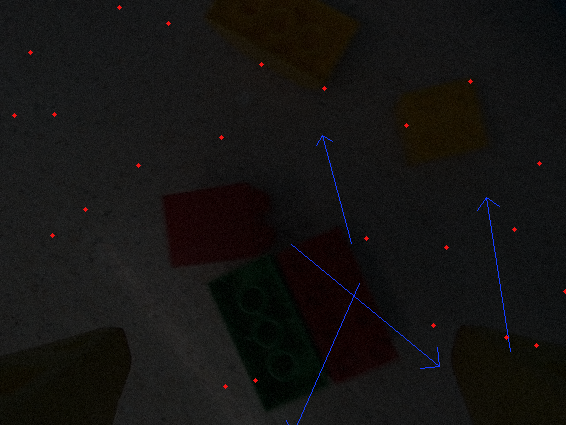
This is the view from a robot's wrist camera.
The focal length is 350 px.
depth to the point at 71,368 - 7 cm
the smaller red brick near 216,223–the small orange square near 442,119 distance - 11 cm
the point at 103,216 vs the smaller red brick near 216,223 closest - the smaller red brick near 216,223
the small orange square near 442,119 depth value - 15 cm
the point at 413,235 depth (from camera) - 17 cm
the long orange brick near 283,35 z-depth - 15 cm
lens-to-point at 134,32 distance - 18 cm
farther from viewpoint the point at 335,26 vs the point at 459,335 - the point at 335,26
